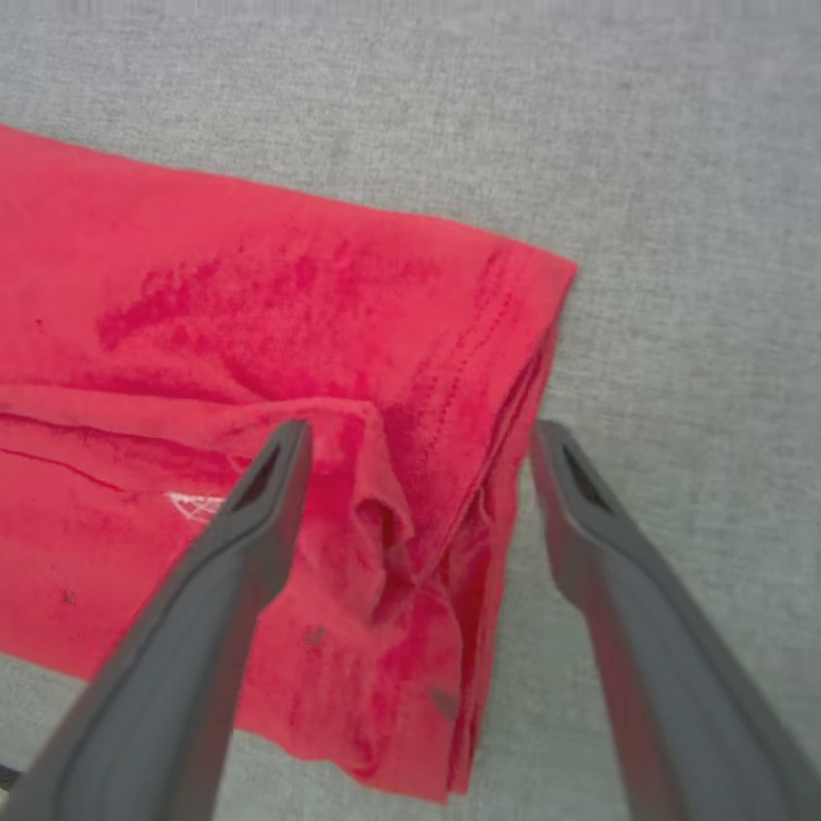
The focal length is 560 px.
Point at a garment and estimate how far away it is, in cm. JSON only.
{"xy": [33, 317], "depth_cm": 15.6}
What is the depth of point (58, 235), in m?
0.16
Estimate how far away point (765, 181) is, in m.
0.14
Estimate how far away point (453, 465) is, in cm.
13.7
